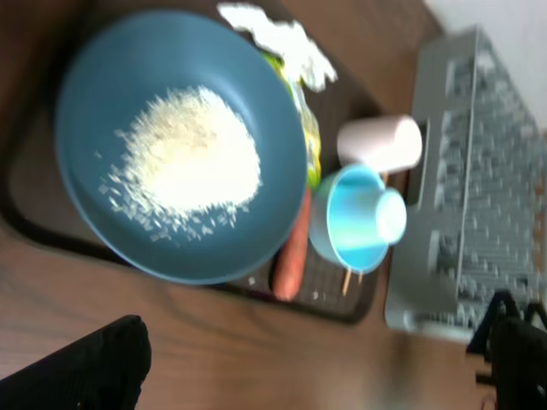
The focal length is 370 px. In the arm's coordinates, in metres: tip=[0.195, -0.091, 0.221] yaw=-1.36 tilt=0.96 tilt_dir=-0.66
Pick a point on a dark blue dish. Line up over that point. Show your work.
Dark blue dish: pixel (163, 50)
Spot straight below the gripper: (66, 276)
Error right in the picture ≈ 0.051 m
Error up in the picture ≈ 0.177 m
Picture right, in the arm's axes = (cos(yaw), sin(yaw)) = (cos(-1.36), sin(-1.36)) = (0.209, -0.978)
Picture up, in the arm's axes = (-sin(yaw), cos(yaw)) = (0.978, 0.209)
Move = error right × picture right + error up × picture up = 0.051 × (0.209, -0.978) + 0.177 × (0.978, 0.209) = (0.184, -0.013) m
Goal = tip + move = (0.195, -0.091) + (0.184, -0.013) = (0.379, -0.104) m
Length of the move = √(0.184² + (-0.013)²) = 0.184 m
Already lined up (within 0.02 m)? 0.184 ≥ 0.02, so no
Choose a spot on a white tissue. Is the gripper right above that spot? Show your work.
White tissue: pixel (279, 38)
Spot straight below the gripper: (66, 276)
Error right in the picture ≈ 0.159 m
Error up in the picture ≈ 0.228 m
Picture right, in the arm's axes = (cos(yaw), sin(yaw)) = (cos(-1.36), sin(-1.36)) = (0.209, -0.978)
Picture up, in the arm's axes = (-sin(yaw), cos(yaw)) = (0.978, 0.209)
Move = error right × picture right + error up × picture up = 0.159 × (0.209, -0.978) + 0.228 × (0.978, 0.209) = (0.256, -0.108) m
Goal = tip + move = (0.195, -0.091) + (0.256, -0.108) = (0.451, -0.199) m
Length of the move = √(0.256² + (-0.108)²) = 0.278 m
Lined up (within 0.02 m)? 0.278 ≥ 0.02, so no
